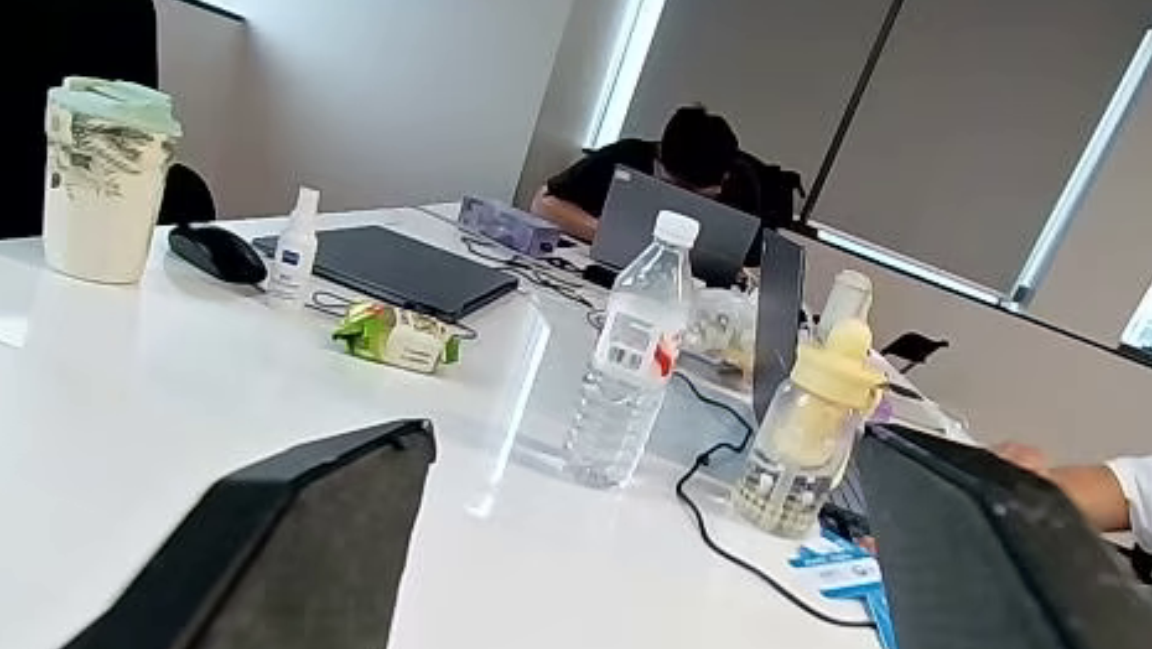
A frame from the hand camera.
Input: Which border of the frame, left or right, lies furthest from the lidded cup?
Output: right
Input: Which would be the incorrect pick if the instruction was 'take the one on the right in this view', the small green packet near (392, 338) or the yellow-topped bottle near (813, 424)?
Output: the small green packet
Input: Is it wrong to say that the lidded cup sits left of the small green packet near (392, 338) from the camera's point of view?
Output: no
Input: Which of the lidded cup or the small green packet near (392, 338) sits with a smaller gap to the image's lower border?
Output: the small green packet
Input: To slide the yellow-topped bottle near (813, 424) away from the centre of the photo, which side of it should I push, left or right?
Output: left
